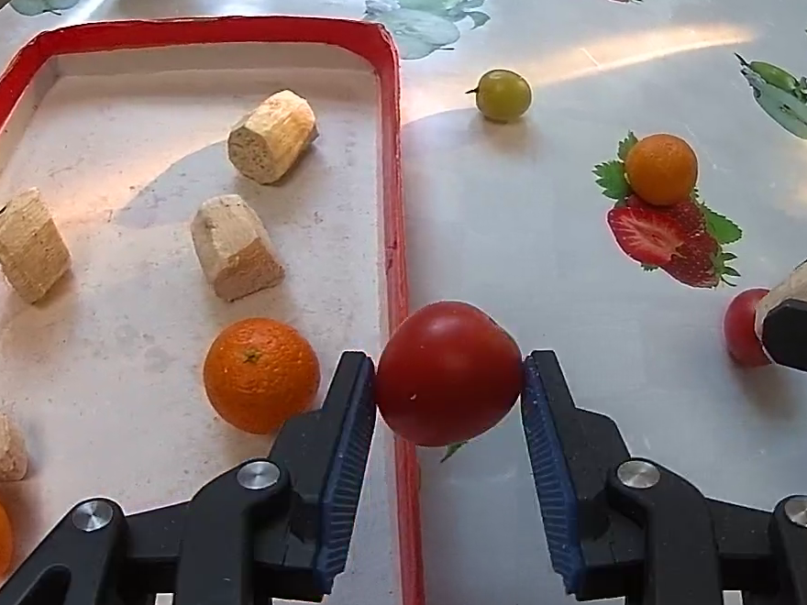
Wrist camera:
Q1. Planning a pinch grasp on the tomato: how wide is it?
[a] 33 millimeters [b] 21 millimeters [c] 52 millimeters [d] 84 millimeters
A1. [a]

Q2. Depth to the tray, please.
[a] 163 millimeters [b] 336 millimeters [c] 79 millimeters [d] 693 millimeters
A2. [a]

